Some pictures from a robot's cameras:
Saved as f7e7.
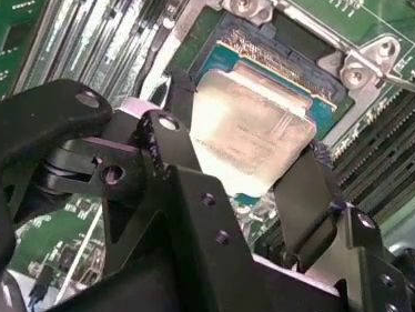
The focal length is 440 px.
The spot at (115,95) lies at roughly 17 cm from the camera.
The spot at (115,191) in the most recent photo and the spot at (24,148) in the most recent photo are 3 cm apart.
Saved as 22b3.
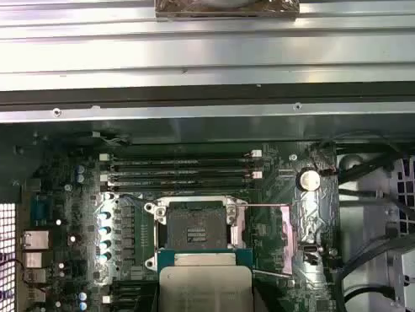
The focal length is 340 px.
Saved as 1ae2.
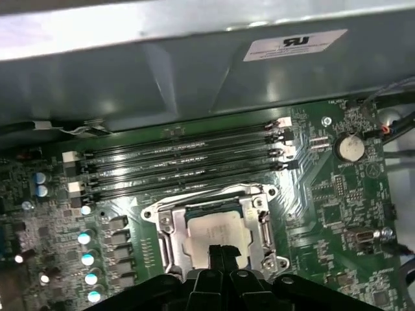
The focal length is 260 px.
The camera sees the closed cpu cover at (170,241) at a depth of 18 cm.
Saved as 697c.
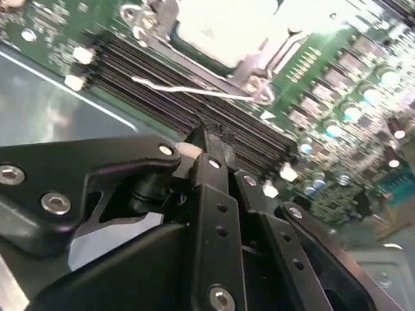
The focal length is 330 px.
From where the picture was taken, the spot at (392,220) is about 22 cm away.
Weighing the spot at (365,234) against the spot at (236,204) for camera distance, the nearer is the spot at (236,204).
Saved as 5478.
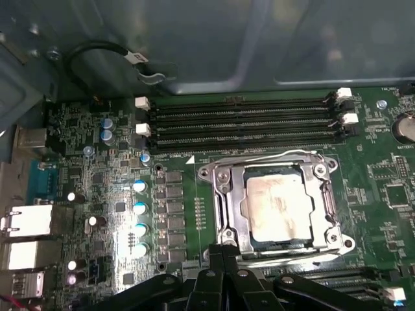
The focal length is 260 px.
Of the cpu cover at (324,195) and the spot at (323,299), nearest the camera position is the spot at (323,299).
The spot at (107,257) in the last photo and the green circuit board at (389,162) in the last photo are 21 cm apart.
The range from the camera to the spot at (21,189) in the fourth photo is 7 cm.
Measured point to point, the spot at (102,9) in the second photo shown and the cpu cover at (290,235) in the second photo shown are 32 cm apart.
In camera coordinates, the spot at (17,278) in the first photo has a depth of 23 cm.
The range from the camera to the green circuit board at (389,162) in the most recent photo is 19 cm.
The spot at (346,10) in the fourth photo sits 17 cm from the camera.
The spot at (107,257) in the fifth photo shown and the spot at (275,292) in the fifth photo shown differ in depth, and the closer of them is the spot at (275,292) in the fifth photo shown.
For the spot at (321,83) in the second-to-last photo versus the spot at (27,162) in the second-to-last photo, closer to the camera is the spot at (27,162) in the second-to-last photo.
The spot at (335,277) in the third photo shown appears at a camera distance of 20 cm.
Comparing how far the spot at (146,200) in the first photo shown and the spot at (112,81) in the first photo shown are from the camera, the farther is the spot at (112,81) in the first photo shown.
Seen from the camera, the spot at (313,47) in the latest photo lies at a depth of 16 cm.
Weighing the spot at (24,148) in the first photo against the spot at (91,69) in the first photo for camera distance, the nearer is the spot at (24,148) in the first photo.
